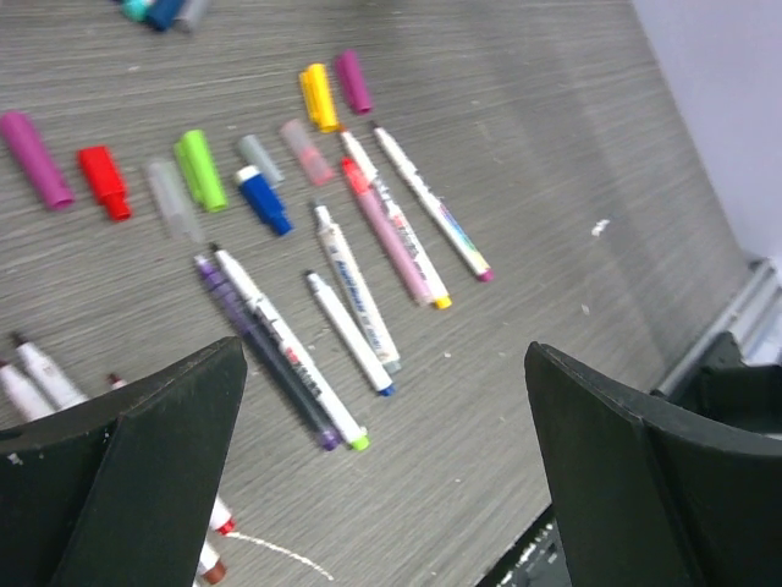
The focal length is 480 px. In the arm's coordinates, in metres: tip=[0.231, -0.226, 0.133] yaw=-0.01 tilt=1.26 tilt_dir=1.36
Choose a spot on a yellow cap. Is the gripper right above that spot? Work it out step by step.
Yellow cap: pixel (313, 78)
Where the gripper would land: (263, 390)
Offset right in the picture ≈ 0.007 m
Offset up in the picture ≈ 0.189 m
Picture right, in the arm's axes = (cos(yaw), sin(yaw)) = (cos(-0.01), sin(-0.01)) = (1.000, -0.010)
Picture up, in the arm's axes = (-sin(yaw), cos(yaw)) = (0.010, 1.000)
Move = offset right × picture right + offset up × picture up = 0.007 × (1.000, -0.010) + 0.189 × (0.010, 1.000) = (0.009, 0.189) m
Goal = tip + move = (0.231, -0.226) + (0.009, 0.189) = (0.240, -0.037) m
Distance to move = √(0.009² + 0.189²) = 0.189 m
Lined up (within 0.02 m)? 0.189 ≥ 0.02, so no
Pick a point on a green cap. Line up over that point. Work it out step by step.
Green cap: pixel (191, 152)
Where the gripper would land: (263, 390)
Offset right in the picture ≈ -0.053 m
Offset up in the picture ≈ 0.113 m
Picture right, in the arm's axes = (cos(yaw), sin(yaw)) = (cos(-0.01), sin(-0.01)) = (1.000, -0.010)
Picture up, in the arm's axes = (-sin(yaw), cos(yaw)) = (0.010, 1.000)
Move = offset right × picture right + offset up × picture up = -0.053 × (1.000, -0.010) + 0.113 × (0.010, 1.000) = (-0.052, 0.114) m
Goal = tip + move = (0.231, -0.226) + (-0.052, 0.114) = (0.179, -0.112) m
Distance to move = √((-0.052)² + 0.114²) = 0.125 m
Lined up to begin with (within 0.02 m)? 0.125 ≥ 0.02, so no
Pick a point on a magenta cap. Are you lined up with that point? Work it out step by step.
Magenta cap: pixel (346, 64)
Where the gripper would land: (263, 390)
Offset right in the picture ≈ 0.029 m
Offset up in the picture ≈ 0.211 m
Picture right, in the arm's axes = (cos(yaw), sin(yaw)) = (cos(-0.01), sin(-0.01)) = (1.000, -0.010)
Picture up, in the arm's axes = (-sin(yaw), cos(yaw)) = (0.010, 1.000)
Move = offset right × picture right + offset up × picture up = 0.029 × (1.000, -0.010) + 0.211 × (0.010, 1.000) = (0.031, 0.211) m
Goal = tip + move = (0.231, -0.226) + (0.031, 0.211) = (0.262, -0.015) m
Distance to move = √(0.031² + 0.211²) = 0.213 m
Lined up (within 0.02 m)? 0.213 ≥ 0.02, so no
